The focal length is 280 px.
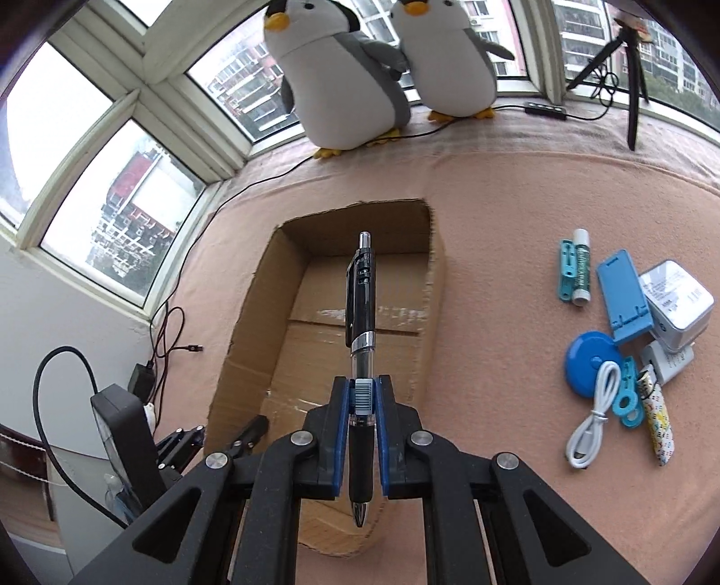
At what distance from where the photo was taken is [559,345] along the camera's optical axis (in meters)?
0.172

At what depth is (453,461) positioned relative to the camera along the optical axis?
0.065 meters

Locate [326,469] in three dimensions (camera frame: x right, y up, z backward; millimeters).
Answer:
(-10, -43, -68)

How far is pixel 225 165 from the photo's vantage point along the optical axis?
569mm

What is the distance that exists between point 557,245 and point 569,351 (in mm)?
101

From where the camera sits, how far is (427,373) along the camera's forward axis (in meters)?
0.201

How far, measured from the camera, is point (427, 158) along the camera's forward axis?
31.4cm

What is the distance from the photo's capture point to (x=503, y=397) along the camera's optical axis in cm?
17.9

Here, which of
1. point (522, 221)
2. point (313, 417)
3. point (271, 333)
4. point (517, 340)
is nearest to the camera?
point (313, 417)

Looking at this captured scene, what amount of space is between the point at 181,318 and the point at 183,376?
11.9 cm

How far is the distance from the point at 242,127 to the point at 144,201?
0.985 ft

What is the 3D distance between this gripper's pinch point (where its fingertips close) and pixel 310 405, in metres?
0.130

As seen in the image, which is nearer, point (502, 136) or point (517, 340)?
point (517, 340)

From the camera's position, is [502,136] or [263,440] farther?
[502,136]

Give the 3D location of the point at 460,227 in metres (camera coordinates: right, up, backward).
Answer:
(0.097, 0.083, -0.252)

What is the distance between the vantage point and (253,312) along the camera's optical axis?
0.255 metres

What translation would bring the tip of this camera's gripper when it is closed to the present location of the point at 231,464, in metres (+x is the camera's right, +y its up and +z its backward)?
(-0.038, -0.006, 0.065)

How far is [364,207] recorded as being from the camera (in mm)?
226

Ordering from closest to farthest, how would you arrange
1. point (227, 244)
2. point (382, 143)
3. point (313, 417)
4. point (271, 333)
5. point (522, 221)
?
point (313, 417) < point (522, 221) < point (271, 333) < point (382, 143) < point (227, 244)

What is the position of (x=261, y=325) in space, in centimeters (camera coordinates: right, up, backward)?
(-9.9, -1.3, -26.4)

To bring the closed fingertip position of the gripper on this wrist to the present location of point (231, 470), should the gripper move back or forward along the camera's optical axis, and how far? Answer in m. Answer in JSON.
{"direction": "back", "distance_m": 0.067}

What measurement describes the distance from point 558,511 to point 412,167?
1.188 ft

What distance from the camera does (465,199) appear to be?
0.263 meters

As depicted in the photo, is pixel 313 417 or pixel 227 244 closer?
pixel 313 417

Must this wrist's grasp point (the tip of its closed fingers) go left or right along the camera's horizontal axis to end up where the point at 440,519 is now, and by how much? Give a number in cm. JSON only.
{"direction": "right", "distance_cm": 1.6}

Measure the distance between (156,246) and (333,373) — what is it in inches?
21.81

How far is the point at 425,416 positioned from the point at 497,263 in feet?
0.471
